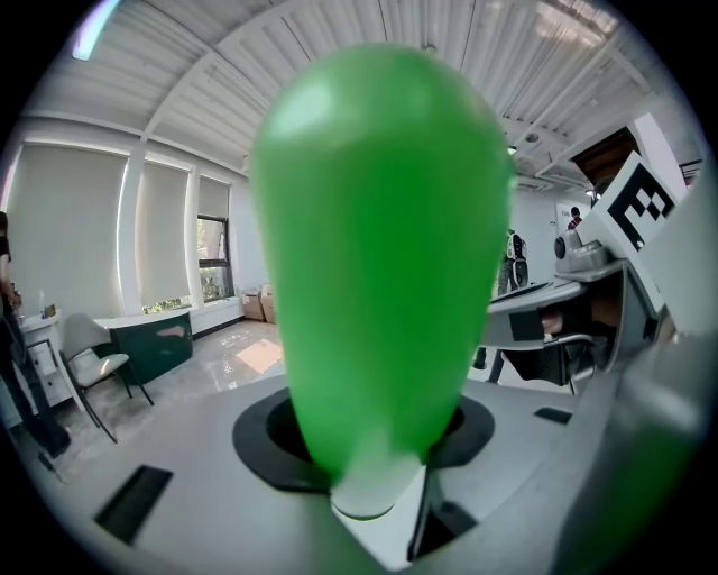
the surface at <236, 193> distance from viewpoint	8.2 ft
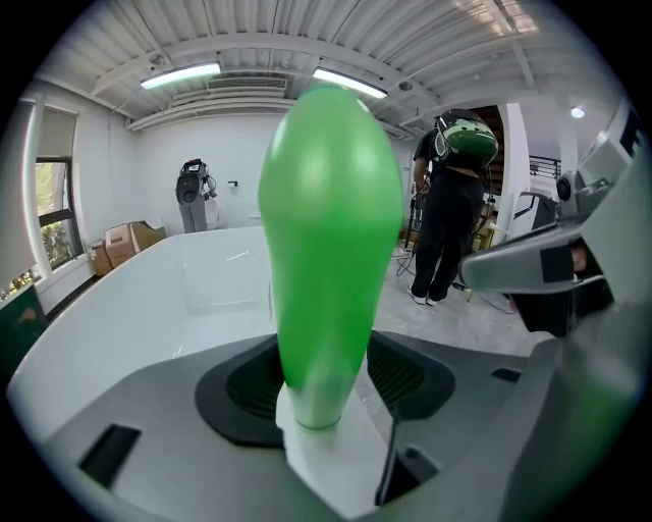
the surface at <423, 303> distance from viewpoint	3.7 ft
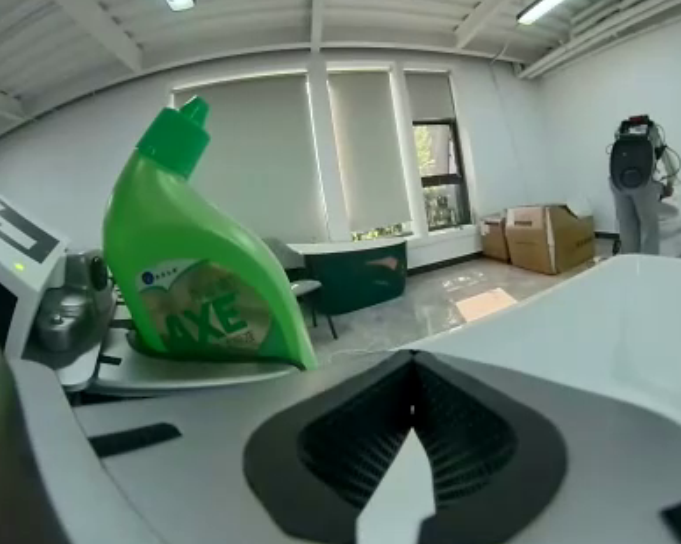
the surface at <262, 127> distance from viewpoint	8.7 ft
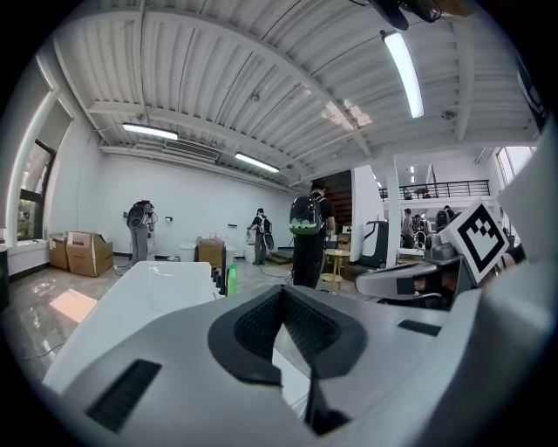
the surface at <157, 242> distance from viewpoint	8.4 ft
